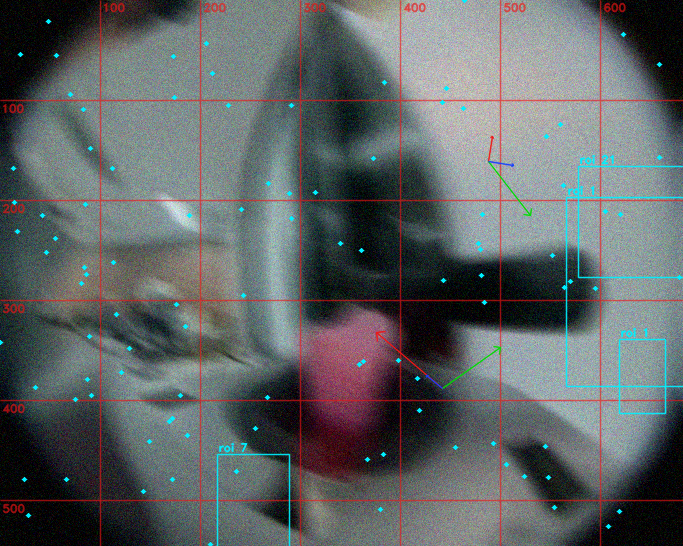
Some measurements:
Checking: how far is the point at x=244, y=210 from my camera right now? Approximately 2471 mm
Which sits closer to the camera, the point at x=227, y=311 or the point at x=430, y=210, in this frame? The point at x=430, y=210
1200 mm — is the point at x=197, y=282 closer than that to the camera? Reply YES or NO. NO
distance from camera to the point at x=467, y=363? Approximately 96 mm
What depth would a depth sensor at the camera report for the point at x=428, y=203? Approximately 112 mm
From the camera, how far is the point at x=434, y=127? Approximately 107 mm
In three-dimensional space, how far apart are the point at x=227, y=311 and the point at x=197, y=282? Approximately 974 mm
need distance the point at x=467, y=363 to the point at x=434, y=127 Approximately 202 mm
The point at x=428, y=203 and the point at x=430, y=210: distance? Approximately 6 mm
